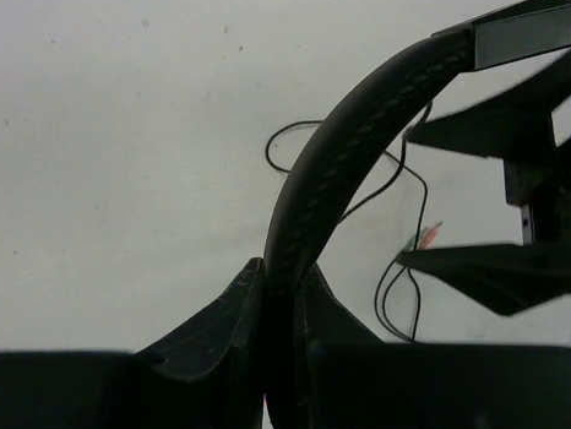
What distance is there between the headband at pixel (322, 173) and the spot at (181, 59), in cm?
47.7 cm
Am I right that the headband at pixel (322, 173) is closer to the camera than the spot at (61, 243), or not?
Yes
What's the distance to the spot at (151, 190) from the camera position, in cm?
51.4 cm
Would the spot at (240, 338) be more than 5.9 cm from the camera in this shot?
Yes
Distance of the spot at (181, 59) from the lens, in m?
0.541 m
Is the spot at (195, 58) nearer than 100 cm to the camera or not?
Yes
